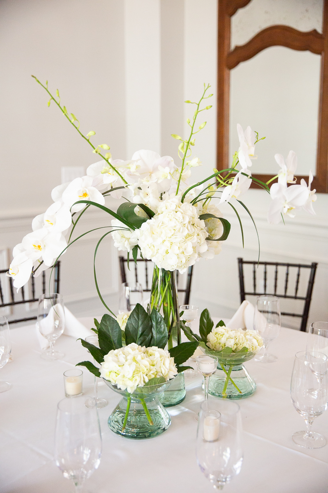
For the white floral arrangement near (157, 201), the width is 62 cm.
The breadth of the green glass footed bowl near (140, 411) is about 15 cm.
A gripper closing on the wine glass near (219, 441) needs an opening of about 7 cm.
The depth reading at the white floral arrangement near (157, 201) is 146 cm.
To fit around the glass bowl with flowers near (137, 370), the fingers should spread 23 cm.
